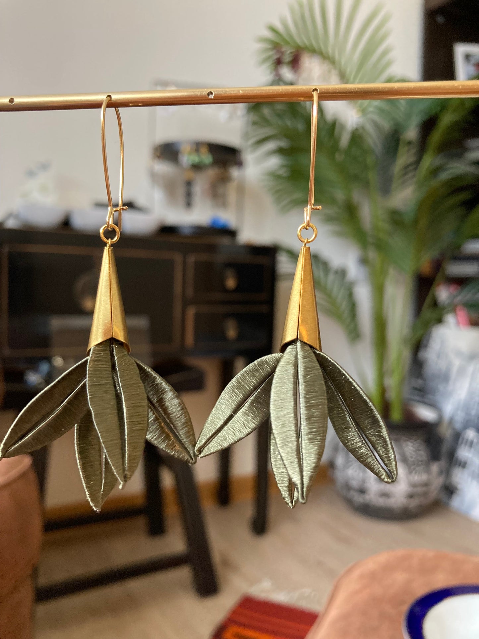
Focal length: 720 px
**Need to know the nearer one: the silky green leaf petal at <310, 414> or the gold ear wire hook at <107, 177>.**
The silky green leaf petal.

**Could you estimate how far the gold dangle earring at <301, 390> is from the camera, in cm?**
13.5cm.

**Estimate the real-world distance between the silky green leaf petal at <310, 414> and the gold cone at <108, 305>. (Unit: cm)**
4.9cm.

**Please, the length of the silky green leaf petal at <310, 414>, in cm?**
2.9cm.

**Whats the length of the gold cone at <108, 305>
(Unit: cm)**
1.9cm.

